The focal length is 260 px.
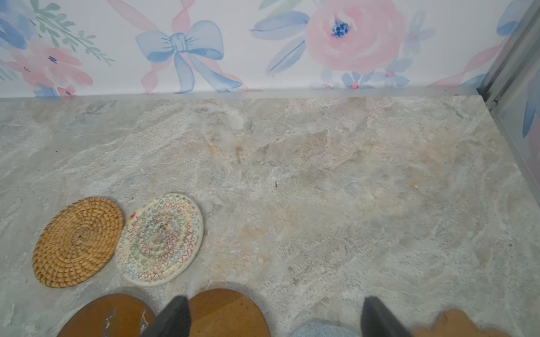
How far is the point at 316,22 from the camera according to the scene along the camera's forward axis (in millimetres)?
373

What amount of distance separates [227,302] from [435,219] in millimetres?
248

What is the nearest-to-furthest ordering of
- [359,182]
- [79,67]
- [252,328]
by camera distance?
[252,328]
[359,182]
[79,67]

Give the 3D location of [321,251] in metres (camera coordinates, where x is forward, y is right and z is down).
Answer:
(0.293, 0.057, 0.087)

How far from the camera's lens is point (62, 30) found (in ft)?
1.36

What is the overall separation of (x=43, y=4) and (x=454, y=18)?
0.59 m

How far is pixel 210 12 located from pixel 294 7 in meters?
0.12

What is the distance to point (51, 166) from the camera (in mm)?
402

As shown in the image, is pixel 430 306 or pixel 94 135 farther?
pixel 94 135

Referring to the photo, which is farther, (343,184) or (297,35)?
(297,35)

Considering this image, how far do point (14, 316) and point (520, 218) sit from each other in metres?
0.57

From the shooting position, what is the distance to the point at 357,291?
0.27 m

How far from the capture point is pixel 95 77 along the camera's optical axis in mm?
482

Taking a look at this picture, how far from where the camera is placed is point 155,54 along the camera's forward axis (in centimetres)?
43.5

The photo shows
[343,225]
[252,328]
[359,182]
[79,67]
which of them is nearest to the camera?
[252,328]

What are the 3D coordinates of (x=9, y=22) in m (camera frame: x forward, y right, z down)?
(0.413, -0.411, -0.218)

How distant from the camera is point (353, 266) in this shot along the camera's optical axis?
28.1cm

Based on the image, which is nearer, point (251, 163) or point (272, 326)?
point (272, 326)

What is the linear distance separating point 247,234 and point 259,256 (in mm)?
29

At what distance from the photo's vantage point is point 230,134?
0.40m

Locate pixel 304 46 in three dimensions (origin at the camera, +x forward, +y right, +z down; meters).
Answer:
(0.404, 0.054, -0.180)

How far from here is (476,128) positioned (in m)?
0.36

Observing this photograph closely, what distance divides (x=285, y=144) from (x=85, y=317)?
294 mm
